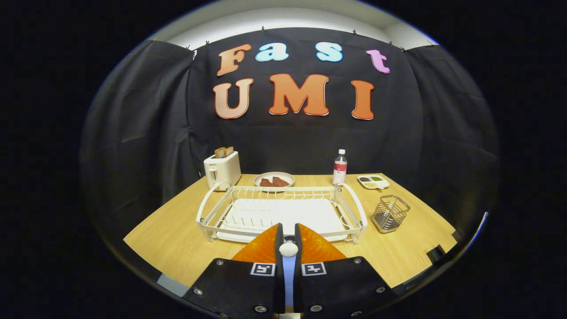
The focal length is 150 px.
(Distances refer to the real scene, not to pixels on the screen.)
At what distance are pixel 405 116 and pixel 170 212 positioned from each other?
55.82 inches

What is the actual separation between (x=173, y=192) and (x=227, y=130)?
61.3 cm

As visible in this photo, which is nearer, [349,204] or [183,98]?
[349,204]

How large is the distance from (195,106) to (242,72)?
425 mm

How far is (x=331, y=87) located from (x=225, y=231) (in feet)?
3.03

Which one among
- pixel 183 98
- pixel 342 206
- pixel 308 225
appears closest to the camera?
pixel 308 225

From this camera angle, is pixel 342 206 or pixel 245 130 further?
pixel 245 130

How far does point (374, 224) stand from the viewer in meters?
0.34

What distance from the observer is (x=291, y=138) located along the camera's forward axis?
0.85m

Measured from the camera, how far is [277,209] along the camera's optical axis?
46.5 cm

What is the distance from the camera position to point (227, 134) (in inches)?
34.41

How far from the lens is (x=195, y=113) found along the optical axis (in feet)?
2.67

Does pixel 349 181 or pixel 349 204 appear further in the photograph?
pixel 349 181

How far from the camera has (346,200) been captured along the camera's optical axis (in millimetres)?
522

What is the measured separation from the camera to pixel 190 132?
0.84 meters

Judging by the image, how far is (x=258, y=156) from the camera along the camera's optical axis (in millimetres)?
903

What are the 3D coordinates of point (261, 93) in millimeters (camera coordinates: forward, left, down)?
(768, 158, -497)

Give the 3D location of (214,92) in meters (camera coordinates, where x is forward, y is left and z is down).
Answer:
(0.781, 0.498, -0.569)

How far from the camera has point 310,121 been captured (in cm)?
80.4

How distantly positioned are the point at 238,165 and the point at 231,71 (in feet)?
2.44

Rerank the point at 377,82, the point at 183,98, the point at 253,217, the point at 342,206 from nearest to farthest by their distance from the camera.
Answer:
the point at 253,217, the point at 342,206, the point at 377,82, the point at 183,98

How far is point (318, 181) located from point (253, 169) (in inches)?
17.47

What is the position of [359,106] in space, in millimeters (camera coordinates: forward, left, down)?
(740, -444, -410)
